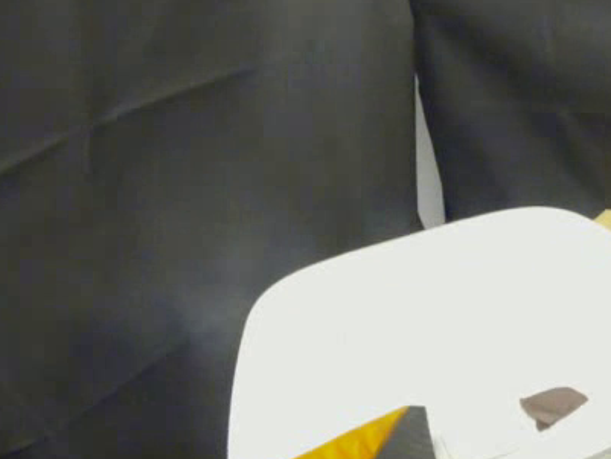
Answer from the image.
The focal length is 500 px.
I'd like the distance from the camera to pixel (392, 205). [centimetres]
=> 89.4 cm
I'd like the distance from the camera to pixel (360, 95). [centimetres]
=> 81.3 cm
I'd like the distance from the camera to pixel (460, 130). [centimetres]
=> 82.2 cm
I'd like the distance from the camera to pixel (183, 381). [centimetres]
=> 79.1 cm
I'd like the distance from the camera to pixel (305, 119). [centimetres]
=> 78.5 cm
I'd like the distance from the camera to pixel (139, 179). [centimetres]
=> 69.4 cm
